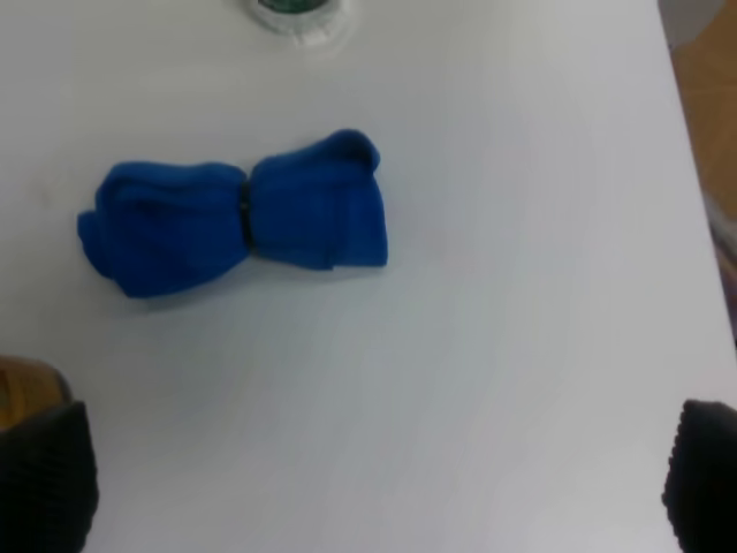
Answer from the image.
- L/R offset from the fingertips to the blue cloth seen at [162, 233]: left by 4 inches
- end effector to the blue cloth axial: 9 inches
